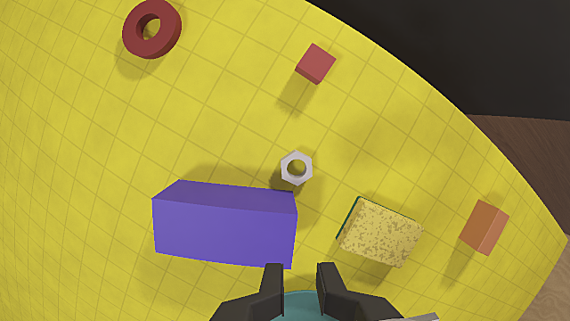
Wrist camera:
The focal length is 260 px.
Q: Which one is more in the foreground, the block at [225, 223] or the sponge at [378, 233]?
A: the block
Q: what is distance of the nut at [300, 176] to the camera
A: 11.1 inches
Q: Depth-wise, which is further back, the spot at pixel [362, 268] or the spot at pixel [232, 77]?
A: the spot at pixel [362, 268]
